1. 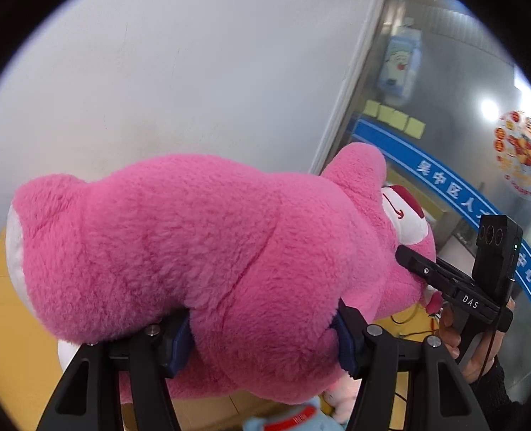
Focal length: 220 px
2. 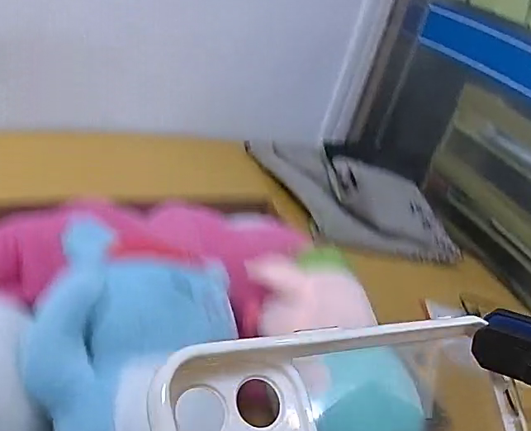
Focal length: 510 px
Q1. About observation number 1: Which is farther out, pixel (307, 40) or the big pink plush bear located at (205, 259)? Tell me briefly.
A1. It's pixel (307, 40).

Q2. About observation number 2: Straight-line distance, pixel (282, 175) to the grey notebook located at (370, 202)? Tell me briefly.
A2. Just about 6.1 inches.

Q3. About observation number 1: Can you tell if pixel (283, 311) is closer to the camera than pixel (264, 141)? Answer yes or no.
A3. yes

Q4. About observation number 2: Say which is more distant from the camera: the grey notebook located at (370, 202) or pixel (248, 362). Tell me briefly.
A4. The grey notebook located at (370, 202) is further.

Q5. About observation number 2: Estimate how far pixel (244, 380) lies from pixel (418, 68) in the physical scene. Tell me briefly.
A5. Somewhere around 40.8 inches.

